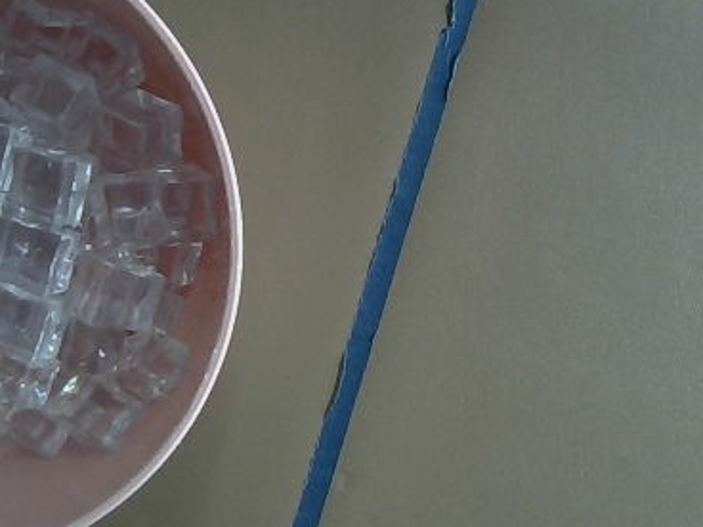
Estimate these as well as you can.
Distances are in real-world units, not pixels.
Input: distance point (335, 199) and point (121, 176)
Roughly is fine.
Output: Roughly 9 cm
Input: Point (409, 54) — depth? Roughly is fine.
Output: Roughly 35 cm
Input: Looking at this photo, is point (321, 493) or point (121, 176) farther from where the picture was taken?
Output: Point (321, 493)
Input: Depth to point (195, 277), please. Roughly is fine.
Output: Roughly 30 cm
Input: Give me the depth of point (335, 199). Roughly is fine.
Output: Roughly 35 cm
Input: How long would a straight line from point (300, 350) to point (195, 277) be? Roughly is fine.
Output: Roughly 7 cm
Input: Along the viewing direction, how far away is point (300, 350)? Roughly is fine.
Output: Roughly 36 cm
